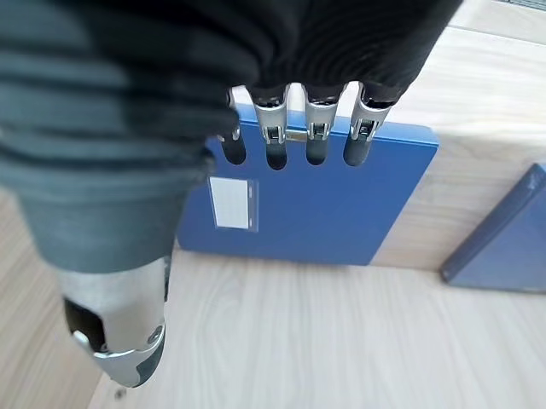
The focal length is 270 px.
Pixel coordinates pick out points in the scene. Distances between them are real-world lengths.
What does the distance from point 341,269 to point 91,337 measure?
0.450m

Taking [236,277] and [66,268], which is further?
[236,277]

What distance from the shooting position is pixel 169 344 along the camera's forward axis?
368 mm

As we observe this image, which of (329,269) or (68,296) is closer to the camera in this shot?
(68,296)

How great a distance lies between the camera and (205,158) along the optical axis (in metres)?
0.063

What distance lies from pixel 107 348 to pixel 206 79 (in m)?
0.075

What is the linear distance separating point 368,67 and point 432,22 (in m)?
0.017

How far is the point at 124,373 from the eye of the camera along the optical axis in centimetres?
8.8

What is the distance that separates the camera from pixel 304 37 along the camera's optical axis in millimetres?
62

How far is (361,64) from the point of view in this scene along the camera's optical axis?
0.234ft

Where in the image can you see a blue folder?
(323, 213)

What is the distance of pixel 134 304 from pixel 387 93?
0.104 m

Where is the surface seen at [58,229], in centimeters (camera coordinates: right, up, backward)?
(-3.8, -0.2, -5.1)

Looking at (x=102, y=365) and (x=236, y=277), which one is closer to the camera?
(x=102, y=365)

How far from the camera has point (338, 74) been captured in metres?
0.075

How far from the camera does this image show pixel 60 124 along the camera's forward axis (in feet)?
0.143

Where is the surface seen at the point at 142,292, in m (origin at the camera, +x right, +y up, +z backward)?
(-0.031, -0.020, -0.071)

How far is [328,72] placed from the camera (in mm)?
74
